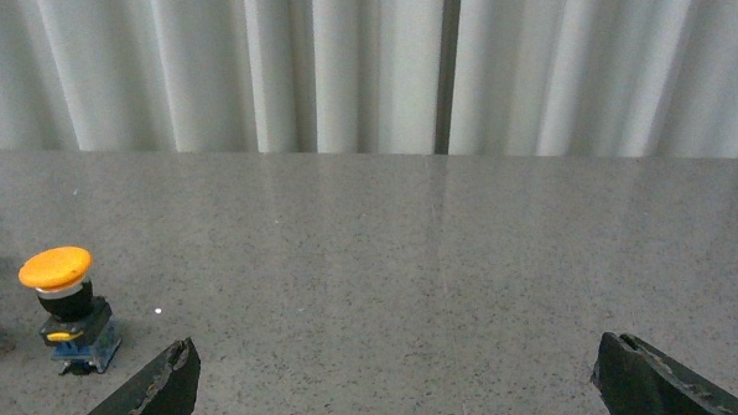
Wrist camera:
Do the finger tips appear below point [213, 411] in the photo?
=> No.
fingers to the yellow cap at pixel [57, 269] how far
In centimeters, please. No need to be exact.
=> 25 centimetres.
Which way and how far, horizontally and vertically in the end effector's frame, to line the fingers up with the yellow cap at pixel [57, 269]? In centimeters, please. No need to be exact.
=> Left 17 centimetres and down 8 centimetres.
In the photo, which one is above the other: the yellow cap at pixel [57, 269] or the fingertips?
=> The yellow cap at pixel [57, 269].
